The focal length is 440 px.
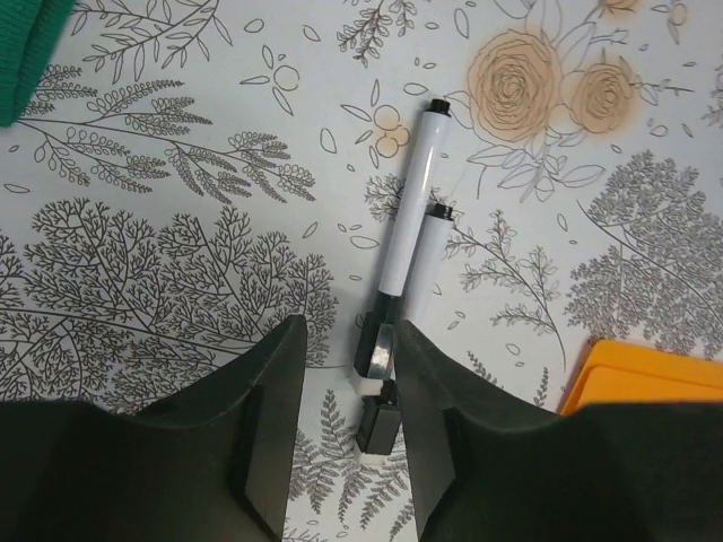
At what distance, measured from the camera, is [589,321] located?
205 mm

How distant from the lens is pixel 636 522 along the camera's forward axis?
0.096ft

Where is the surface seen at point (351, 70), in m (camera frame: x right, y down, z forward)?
(0.000, -0.069, 0.149)

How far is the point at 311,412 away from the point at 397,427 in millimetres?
35

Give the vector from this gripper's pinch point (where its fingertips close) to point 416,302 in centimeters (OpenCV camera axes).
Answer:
(2.6, -0.7, 2.3)

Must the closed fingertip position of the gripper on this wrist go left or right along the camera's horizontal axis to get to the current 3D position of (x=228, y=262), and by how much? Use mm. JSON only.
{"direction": "left", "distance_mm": 42}

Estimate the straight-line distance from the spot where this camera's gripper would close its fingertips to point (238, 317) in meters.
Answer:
0.043

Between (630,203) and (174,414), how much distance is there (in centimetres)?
20.2

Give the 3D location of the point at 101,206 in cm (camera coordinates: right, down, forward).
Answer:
(-8.1, -2.2, 14.1)

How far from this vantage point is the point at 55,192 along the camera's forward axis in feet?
0.449

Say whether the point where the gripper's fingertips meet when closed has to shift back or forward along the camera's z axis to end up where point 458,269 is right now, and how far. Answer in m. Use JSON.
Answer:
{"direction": "forward", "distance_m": 0.031}

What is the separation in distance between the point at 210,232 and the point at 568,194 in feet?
0.471

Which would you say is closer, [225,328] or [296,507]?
[225,328]

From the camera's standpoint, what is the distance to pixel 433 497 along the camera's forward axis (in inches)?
3.12

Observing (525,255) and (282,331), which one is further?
(525,255)

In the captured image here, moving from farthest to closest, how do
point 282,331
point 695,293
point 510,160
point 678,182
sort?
point 695,293
point 678,182
point 510,160
point 282,331

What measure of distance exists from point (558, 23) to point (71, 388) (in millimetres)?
221

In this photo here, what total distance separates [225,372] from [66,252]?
0.280ft

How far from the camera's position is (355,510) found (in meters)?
0.201

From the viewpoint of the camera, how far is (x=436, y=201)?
6.67 inches

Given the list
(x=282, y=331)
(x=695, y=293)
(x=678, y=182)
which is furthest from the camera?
(x=695, y=293)

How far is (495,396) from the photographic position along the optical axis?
8.2cm

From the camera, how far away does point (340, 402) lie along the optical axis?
0.183 m

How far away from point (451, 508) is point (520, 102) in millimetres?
150

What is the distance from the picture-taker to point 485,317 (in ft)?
0.624

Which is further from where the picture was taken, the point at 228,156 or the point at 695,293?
the point at 695,293

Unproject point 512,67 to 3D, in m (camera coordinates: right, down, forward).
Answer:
(0.059, -0.077, 0.163)
